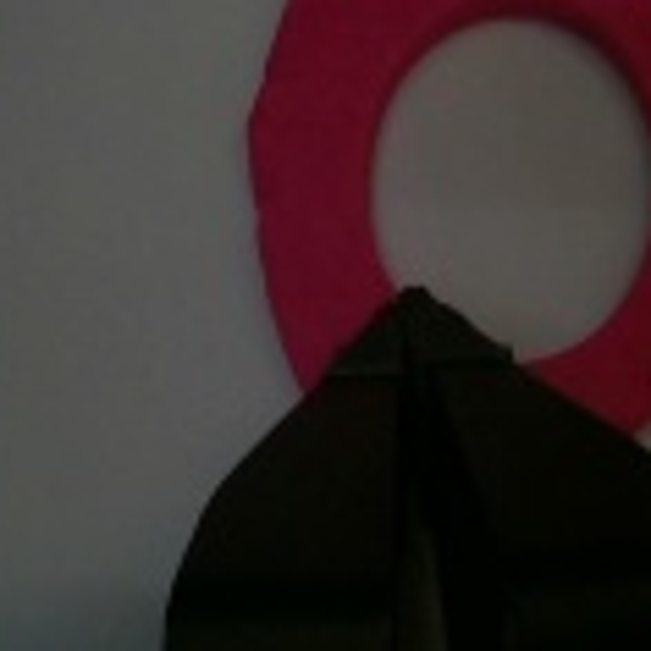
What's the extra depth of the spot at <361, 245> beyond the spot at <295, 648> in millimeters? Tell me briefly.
76 mm behind.
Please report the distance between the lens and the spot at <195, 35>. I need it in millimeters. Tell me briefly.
Close to 168 mm.
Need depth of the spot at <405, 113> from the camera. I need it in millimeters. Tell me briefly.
Maybe 158 mm.
